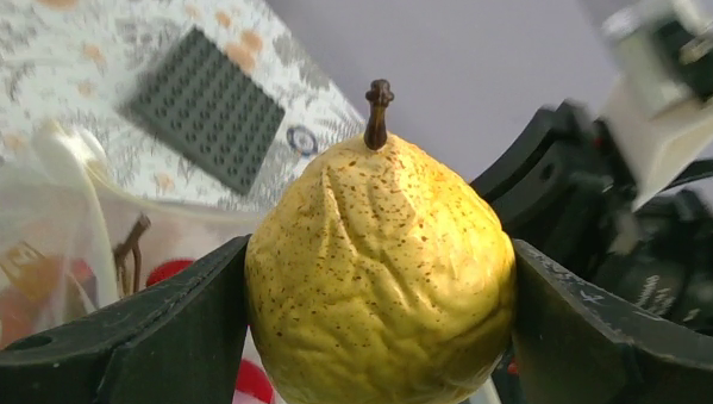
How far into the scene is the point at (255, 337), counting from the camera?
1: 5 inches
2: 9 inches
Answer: 1
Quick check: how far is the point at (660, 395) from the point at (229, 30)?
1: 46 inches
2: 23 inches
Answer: 2
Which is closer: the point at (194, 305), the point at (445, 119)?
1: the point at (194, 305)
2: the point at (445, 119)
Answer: 1
